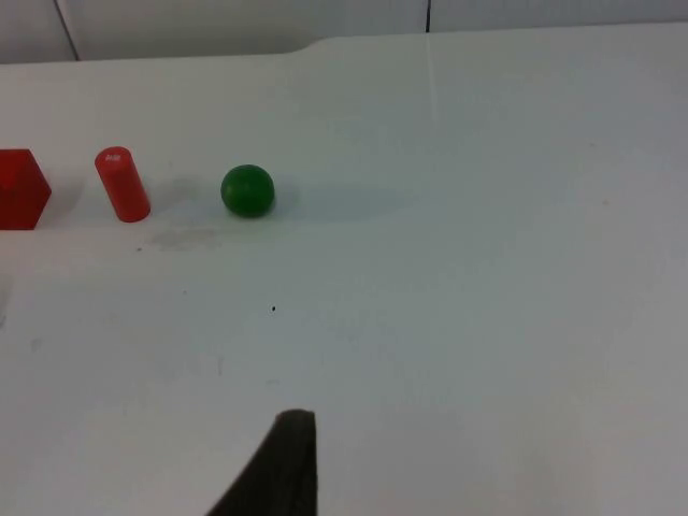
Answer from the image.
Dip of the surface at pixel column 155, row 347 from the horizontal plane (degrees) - 0°
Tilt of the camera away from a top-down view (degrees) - 42°
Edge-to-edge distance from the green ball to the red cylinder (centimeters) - 6.4 centimeters
